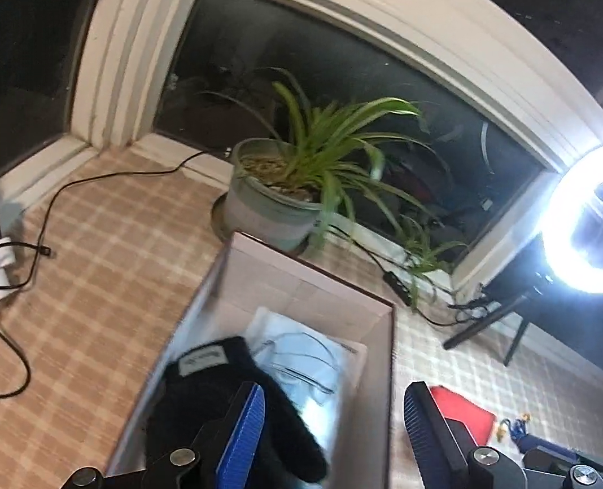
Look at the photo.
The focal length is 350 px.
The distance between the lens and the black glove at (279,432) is 21.9cm.
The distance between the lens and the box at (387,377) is 28.2cm.
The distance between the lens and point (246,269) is 36.2cm.
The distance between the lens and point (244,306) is 39.2cm.
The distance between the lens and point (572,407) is 54.3cm.
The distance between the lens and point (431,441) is 7.7cm.
